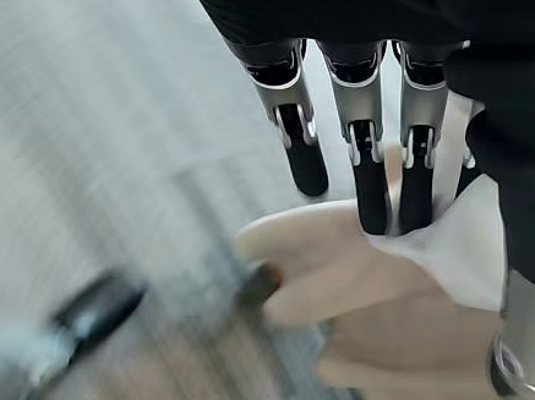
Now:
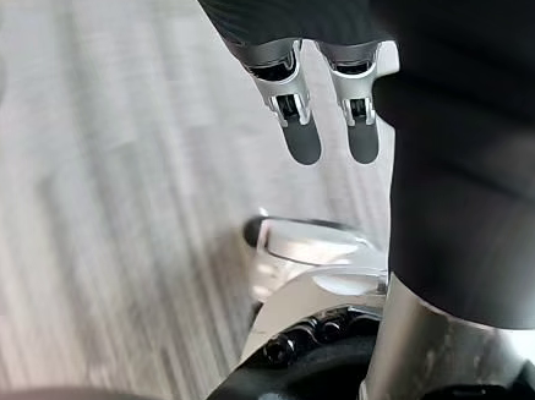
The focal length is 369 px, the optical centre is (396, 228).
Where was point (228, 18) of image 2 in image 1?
on the gripper
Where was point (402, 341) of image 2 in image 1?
moved
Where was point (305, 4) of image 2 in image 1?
on the gripper
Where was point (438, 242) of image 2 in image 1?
moved
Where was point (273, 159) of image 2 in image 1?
[57, 176]
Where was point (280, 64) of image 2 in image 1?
on the gripper
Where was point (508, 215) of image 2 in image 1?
moved
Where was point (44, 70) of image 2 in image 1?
out of view
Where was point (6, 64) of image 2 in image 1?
out of view
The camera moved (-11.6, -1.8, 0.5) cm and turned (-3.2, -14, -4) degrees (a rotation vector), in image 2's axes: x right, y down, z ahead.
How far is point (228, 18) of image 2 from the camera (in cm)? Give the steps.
Match in image 1: it moves with the camera, so can't triangulate
Estimated depth: about 8.6 cm
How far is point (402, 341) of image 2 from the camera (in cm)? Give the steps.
Match in image 1: it moved, so can't triangulate
Estimated depth: about 7.5 cm
